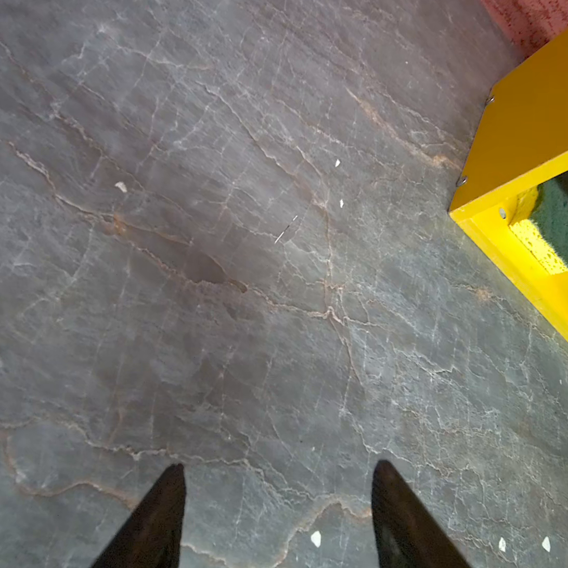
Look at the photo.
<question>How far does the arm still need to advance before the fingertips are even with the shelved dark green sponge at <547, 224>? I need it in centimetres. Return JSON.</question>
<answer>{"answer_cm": 21.8}</answer>
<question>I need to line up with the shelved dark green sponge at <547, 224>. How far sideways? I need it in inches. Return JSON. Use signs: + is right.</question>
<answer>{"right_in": 9.0}</answer>
